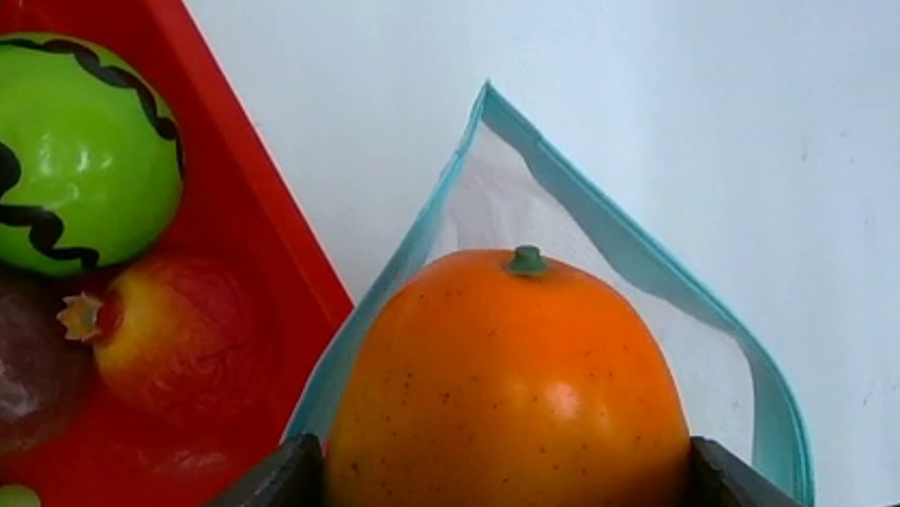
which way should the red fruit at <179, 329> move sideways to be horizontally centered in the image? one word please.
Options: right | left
right
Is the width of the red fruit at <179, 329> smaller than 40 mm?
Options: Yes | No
No
